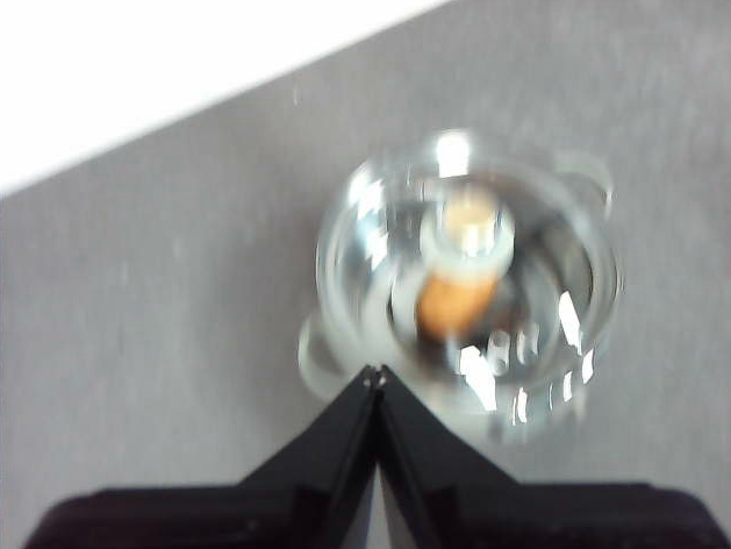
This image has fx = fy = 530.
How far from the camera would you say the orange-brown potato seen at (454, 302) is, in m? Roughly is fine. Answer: around 0.44 meters
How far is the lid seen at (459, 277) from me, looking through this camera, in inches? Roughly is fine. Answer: around 15 inches
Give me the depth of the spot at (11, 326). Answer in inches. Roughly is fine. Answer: around 24 inches
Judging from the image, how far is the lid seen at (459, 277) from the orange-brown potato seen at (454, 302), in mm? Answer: around 60 millimeters
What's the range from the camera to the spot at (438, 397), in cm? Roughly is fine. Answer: around 38 centimeters
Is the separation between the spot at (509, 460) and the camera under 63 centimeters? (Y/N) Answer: Y
